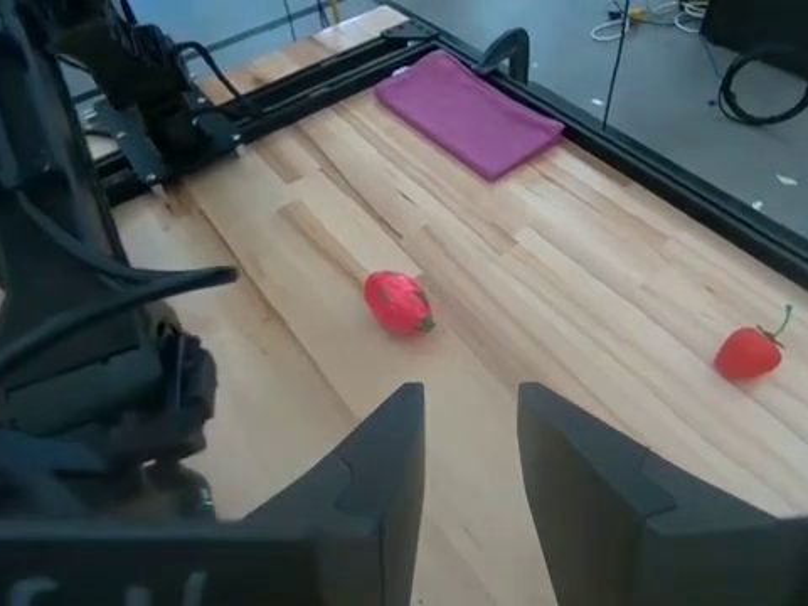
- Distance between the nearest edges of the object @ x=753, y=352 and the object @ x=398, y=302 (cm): 23.5
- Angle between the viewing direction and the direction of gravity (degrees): 37
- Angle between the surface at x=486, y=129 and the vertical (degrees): 87
